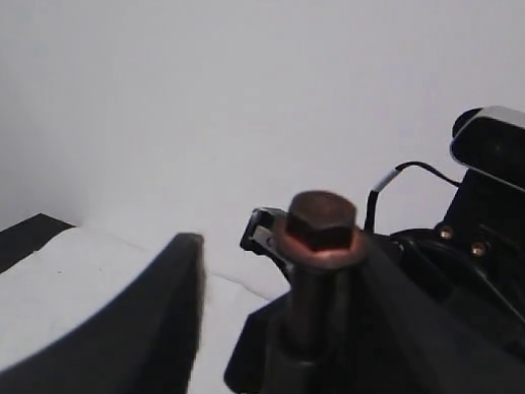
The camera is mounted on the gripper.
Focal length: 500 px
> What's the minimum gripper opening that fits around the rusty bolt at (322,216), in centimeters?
Just about 1.2 cm.
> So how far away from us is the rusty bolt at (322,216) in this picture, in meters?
Approximately 0.094 m.
